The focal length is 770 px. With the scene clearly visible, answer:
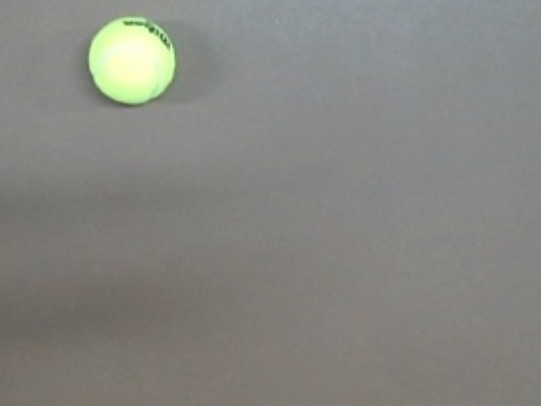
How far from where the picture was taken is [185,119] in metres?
0.641

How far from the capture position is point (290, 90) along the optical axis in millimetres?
642

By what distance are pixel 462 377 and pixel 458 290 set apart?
81 millimetres

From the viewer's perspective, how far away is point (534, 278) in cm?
68.6

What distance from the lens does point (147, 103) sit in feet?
2.089

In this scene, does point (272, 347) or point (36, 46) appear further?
point (272, 347)

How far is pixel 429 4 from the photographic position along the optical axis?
2.088ft

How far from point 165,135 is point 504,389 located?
374 mm

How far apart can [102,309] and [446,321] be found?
0.302 m

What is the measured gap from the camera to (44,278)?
0.658 metres

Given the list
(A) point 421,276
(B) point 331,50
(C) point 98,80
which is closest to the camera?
(C) point 98,80

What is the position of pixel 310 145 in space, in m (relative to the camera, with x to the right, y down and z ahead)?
(0.032, -0.049, 0.652)

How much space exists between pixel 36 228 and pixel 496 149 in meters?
0.397

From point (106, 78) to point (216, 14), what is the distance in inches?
4.39

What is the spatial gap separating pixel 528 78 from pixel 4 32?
43.5 centimetres

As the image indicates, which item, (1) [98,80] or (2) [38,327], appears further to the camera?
(2) [38,327]

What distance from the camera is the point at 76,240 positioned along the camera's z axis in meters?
0.654

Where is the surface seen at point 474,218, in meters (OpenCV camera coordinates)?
(0.172, 0.013, 0.673)

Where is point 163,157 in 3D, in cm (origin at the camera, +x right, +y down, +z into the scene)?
(-9.2, -3.9, 64.6)

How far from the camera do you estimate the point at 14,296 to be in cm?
65.9

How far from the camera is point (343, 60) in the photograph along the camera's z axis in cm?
64.1

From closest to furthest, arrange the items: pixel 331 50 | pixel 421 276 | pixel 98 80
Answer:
pixel 98 80
pixel 331 50
pixel 421 276

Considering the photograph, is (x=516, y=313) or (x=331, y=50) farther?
(x=516, y=313)
